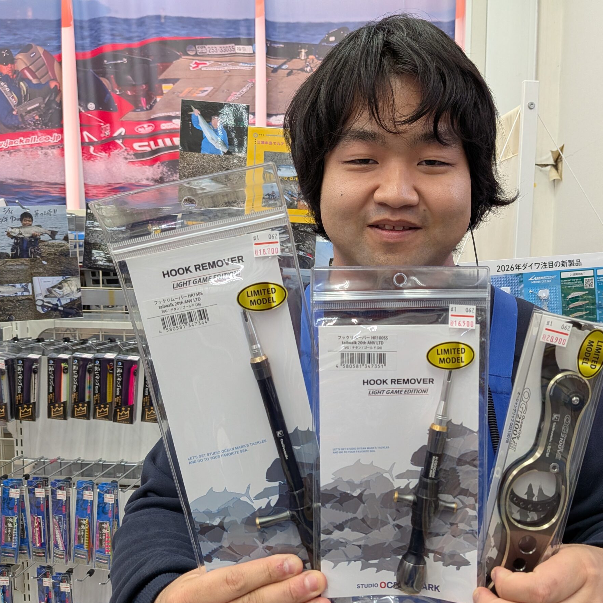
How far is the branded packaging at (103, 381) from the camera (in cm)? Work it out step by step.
Opposite edges: (105, 352), (100, 419)
Actual size ≈ 12.6 cm
Size in pixels = √((105 - 100)² + (419 - 352)²) = 67 px
Focal length ≈ 600 px
Distance = focal length · actual size / size in pixels = 600 · 12.6 / 67 = 112.8 cm
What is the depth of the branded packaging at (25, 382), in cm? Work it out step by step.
Opposite edges: (27, 353), (23, 420)
Actual size ≈ 12.6 cm
Size in pixels = √((27 - 23)² + (420 - 353)²) = 67 px
Distance = focal length · actual size / size in pixels = 600 · 12.6 / 67 = 112.8 cm
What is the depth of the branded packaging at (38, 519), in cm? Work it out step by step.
Opposite edges: (37, 476), (39, 562)
Actual size ≈ 16.4 cm
Size in pixels = √((39 - 37)² + (562 - 476)²) = 86 px
Distance = focal length · actual size / size in pixels = 600 · 16.4 / 86 = 114.4 cm
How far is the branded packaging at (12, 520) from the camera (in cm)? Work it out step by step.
Opposite edges: (12, 478), (9, 563)
Actual size ≈ 16.0 cm
Size in pixels = √((12 - 9)² + (563 - 478)²) = 85 px
Distance = focal length · actual size / size in pixels = 600 · 16.0 / 85 = 112.9 cm
